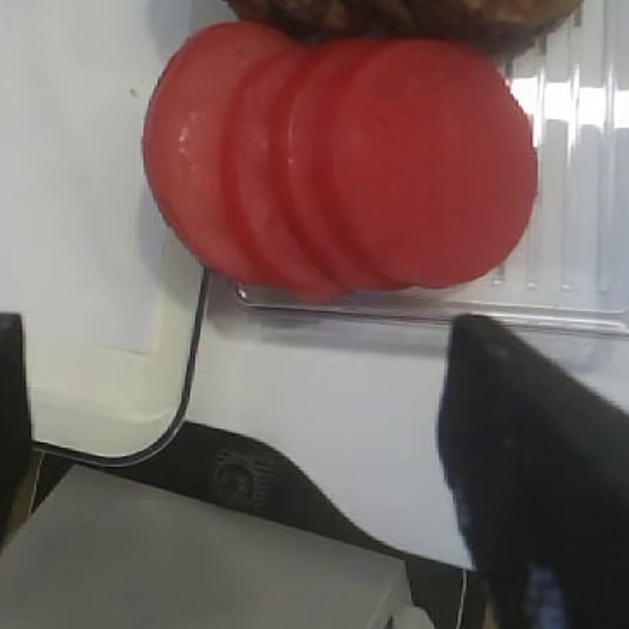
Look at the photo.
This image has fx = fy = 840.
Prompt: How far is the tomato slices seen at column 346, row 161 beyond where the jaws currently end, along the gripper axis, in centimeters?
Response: Approximately 13.2 centimeters

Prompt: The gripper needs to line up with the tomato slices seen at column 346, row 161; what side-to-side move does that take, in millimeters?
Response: Right: 33 millimeters

